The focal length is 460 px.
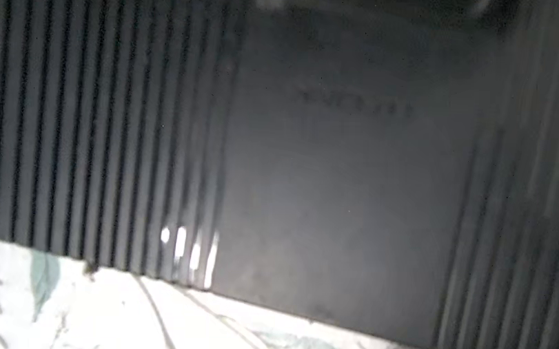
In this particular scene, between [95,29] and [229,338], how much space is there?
2.51 inches

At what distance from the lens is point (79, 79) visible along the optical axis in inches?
3.84

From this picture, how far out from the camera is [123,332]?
0.120 metres

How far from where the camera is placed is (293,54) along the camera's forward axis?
80mm

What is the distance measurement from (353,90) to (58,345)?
0.098 meters

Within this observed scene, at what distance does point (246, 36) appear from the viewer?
84 mm

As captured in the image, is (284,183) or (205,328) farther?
(205,328)

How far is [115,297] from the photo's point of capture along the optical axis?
12.1cm

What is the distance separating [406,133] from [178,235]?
46mm

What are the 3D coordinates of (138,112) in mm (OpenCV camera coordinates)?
(-24, -10, 93)

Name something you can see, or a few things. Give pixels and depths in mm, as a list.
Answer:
- switch (355,152): 78 mm

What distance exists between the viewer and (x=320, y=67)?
0.079 m

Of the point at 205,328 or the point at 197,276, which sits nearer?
the point at 197,276

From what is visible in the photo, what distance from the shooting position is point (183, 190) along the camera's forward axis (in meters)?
0.091

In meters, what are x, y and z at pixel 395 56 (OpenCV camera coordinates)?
(0.019, -0.017, 0.073)

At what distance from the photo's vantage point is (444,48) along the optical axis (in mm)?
70
